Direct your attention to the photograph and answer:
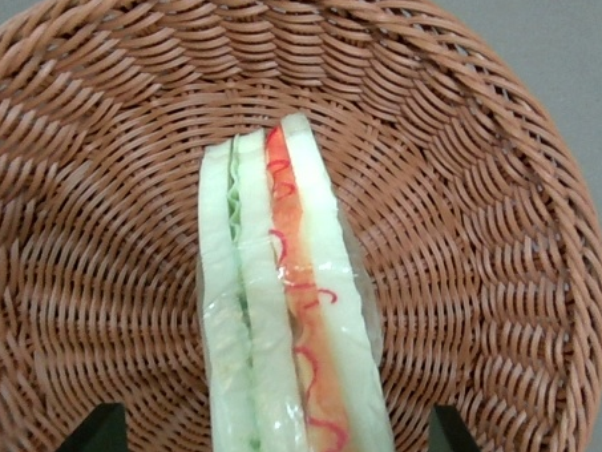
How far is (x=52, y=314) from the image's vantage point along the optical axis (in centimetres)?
24.2

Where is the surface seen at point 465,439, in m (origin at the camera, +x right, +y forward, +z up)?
(0.040, 0.122, -0.052)

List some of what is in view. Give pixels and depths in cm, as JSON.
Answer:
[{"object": "sandwich", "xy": [289, 348], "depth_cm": 14.5}, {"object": "basket", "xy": [39, 189], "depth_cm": 23.6}]

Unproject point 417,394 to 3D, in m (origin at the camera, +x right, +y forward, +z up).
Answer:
(0.057, 0.244, -0.081)

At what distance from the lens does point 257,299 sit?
155mm

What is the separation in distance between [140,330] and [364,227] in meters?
0.115

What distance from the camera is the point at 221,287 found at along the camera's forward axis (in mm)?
162

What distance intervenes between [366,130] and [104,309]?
0.146 m

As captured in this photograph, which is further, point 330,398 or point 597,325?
point 597,325

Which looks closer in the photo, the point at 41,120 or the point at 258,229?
the point at 258,229

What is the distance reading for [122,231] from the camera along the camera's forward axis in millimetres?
238

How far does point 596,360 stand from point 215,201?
0.525 feet

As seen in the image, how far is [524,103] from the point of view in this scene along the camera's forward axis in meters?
0.191

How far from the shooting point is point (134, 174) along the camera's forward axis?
0.780 feet

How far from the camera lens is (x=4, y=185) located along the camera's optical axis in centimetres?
22.2

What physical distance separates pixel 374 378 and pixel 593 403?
0.115 meters

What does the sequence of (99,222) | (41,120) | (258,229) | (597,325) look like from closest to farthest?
(258,229)
(597,325)
(41,120)
(99,222)

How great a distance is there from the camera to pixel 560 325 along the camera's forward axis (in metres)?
0.204
